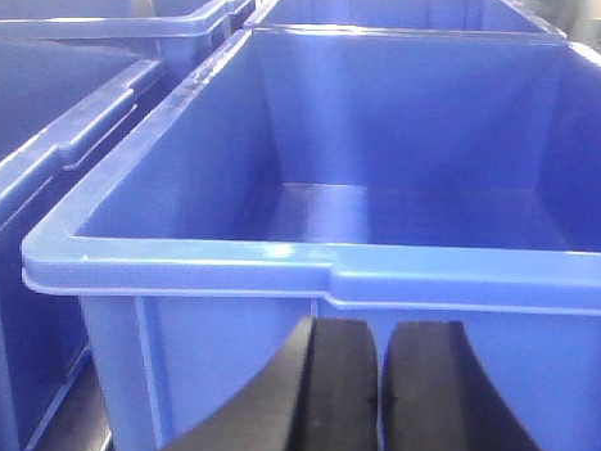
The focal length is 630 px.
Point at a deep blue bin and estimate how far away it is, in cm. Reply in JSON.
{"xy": [319, 4], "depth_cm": 105.5}
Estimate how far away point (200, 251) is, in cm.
23.6
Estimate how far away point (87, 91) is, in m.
0.540
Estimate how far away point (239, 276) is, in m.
0.233
